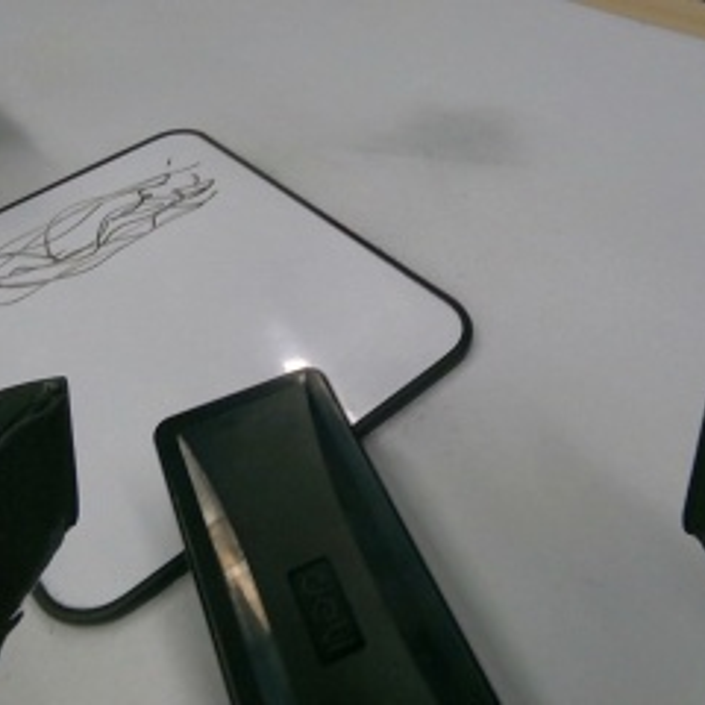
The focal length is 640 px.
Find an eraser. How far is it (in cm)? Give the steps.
Location: (309, 559)
Edges: (209, 623), (404, 526)
Size in pixels = √((404 - 209)² + (623 - 526)²) = 218 px
True size ≈ 4.7 cm
Distance = focal length × true size / size in pixels = 640 × 4.7 / 218 = 13.8 cm
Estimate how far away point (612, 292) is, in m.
0.228
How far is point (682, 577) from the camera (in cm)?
16.1
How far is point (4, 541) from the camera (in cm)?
7.1
